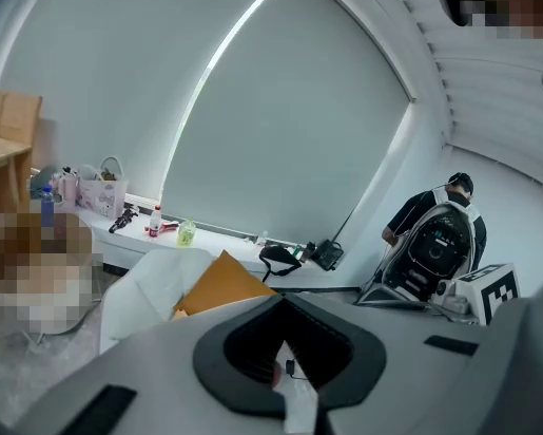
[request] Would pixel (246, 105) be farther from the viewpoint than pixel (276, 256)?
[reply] No.
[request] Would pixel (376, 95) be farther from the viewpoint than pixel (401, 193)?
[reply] No.
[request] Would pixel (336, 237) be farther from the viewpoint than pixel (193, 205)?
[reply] Yes.
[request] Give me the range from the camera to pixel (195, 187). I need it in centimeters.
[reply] Approx. 97.3 cm.
